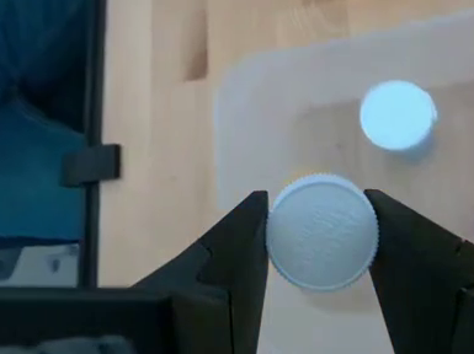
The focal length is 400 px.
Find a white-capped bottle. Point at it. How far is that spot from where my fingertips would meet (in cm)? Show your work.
Where the fingertips would meet: pixel (313, 206), depth ~ 10.9 cm
White-capped bottle: pixel (321, 229), depth ~ 9.0 cm
Forward = object depth - fingertip depth = 9.0 - 10.9 = -1.9 cm
Right of the fingertips ~ 0.0 cm
Down from the fingertips ~ 0.2 cm
Distance = sqrt(forward**2 + right**2 + down**2) = sqrt((-1.9)**2 + 0.0**2 + 0.2**2) = 1.9 cm
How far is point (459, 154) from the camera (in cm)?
19.2
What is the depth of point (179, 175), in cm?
25.6
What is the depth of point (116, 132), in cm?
28.3
